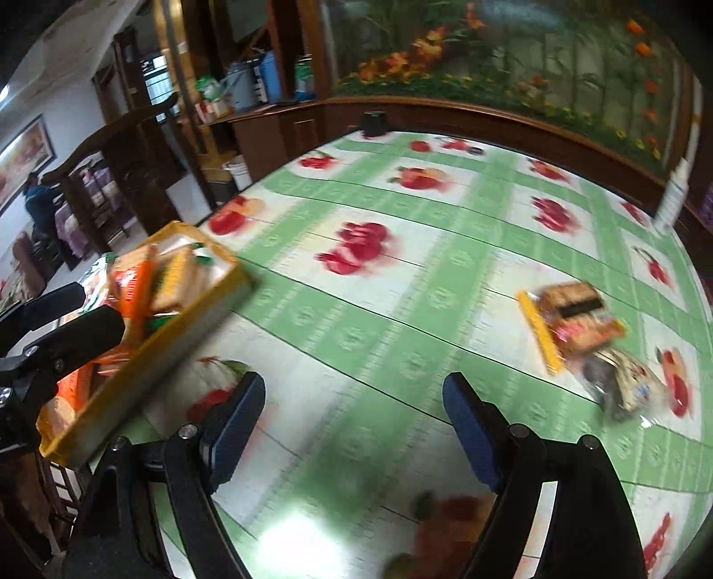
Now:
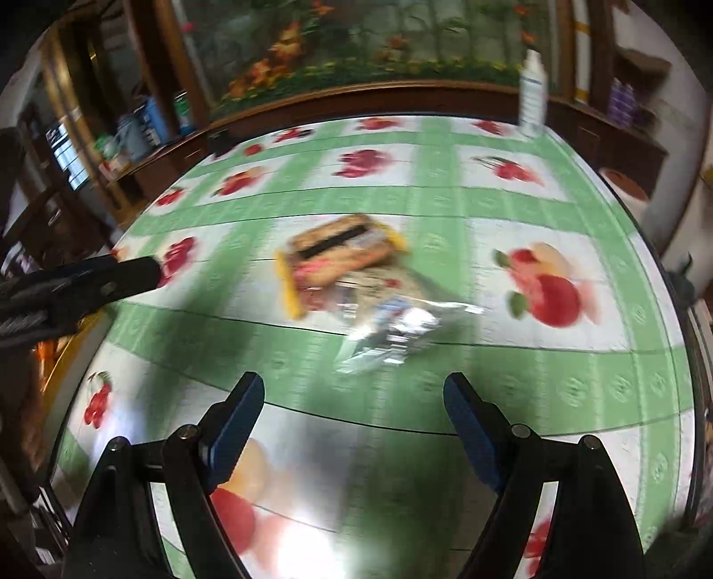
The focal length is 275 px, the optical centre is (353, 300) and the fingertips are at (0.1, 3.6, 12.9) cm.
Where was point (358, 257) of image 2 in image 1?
[601, 332]
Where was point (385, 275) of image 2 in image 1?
[636, 362]
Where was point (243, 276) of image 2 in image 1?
[480, 306]
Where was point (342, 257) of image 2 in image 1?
[590, 327]
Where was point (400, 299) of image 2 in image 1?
[647, 386]
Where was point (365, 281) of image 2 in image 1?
[630, 364]
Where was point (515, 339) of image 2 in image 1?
[663, 421]
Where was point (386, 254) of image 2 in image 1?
[616, 335]
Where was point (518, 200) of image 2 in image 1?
[663, 303]
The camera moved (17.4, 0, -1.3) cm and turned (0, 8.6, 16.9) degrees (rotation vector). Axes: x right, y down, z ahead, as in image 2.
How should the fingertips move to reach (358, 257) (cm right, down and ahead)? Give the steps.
In image 1: (601, 332)
Lens distortion: too large to triangulate
Estimated depth ~ 19.5 cm
Right of the camera = (x - centre x) * depth / focal length = (358 - 353) * 19.5 / 275 = 0.4 cm
Down from the camera = (y - centre y) * depth / focal length = (257 - 300) * 19.5 / 275 = -3.0 cm
Offset = (right, down, depth) - fingertips = (0.4, -3.0, 19.5) - (0.1, 3.6, 12.9) = (0.3, -6.6, 6.6) cm
If I closed now, would that point be between the fingertips? no
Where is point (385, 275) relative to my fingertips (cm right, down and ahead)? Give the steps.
In image 1: (636, 362)
Lens distortion: too large to triangulate
Estimated depth ~ 15.6 cm
Right of the camera = (x - centre x) * depth / focal length = (385 - 353) * 15.6 / 275 = 1.8 cm
Down from the camera = (y - centre y) * depth / focal length = (275 - 300) * 15.6 / 275 = -1.4 cm
Offset = (right, down, depth) - fingertips = (1.8, -1.4, 15.6) - (0.1, 3.6, 12.9) = (1.7, -5.0, 2.7) cm
If I closed now, would that point be between the fingertips? no
